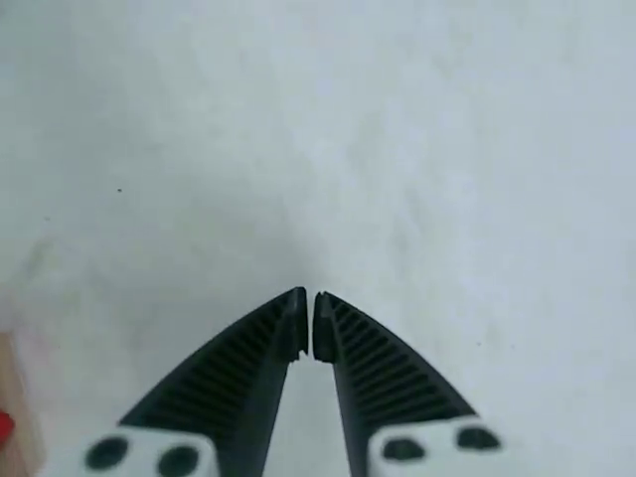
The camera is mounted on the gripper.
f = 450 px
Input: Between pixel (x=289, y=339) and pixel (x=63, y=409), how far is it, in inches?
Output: 3.3in.
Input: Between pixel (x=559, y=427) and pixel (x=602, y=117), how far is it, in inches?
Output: 3.6in.
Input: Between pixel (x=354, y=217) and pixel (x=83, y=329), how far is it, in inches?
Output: 3.4in.
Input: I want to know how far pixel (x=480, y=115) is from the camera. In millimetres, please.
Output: 111mm.
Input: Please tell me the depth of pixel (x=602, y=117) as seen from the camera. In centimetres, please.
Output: 11.0cm.
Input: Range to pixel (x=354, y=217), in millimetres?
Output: 120mm.
